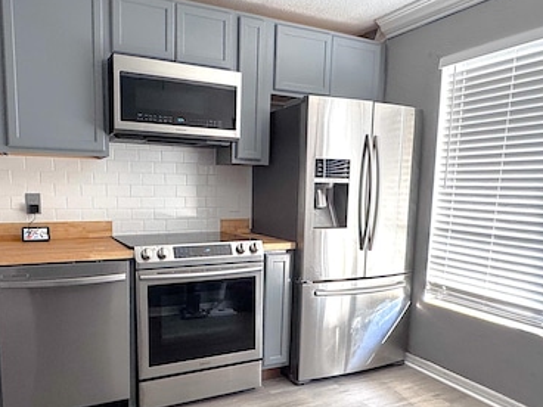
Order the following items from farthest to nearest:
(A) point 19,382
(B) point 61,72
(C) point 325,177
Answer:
(C) point 325,177 > (B) point 61,72 > (A) point 19,382

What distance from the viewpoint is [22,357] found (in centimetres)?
208

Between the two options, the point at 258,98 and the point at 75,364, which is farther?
the point at 258,98

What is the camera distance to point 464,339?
2963mm

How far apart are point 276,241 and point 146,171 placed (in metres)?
1.02

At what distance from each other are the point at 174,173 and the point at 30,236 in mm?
1051

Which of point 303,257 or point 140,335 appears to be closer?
point 140,335

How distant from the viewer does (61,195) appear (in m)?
2.76

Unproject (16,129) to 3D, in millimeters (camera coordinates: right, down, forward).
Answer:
(-1386, -399, 2338)

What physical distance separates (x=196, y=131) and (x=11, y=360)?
1642 mm

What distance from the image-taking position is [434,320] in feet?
10.4

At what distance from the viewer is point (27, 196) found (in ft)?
8.72

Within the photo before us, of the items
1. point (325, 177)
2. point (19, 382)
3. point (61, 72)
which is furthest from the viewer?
point (325, 177)

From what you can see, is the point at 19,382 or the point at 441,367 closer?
the point at 19,382

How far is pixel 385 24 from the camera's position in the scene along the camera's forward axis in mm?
3499

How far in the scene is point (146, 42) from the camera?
268 cm

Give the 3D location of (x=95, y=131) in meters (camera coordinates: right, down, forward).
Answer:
(-1.03, -0.41, 2.54)

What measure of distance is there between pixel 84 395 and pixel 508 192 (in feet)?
8.88

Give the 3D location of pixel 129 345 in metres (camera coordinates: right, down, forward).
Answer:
(-0.81, 0.81, 2.36)

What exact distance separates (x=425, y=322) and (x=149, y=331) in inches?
78.6

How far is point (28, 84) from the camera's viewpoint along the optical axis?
2.37 meters

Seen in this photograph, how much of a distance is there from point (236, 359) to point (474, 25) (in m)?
2.56

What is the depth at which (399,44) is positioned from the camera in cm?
353
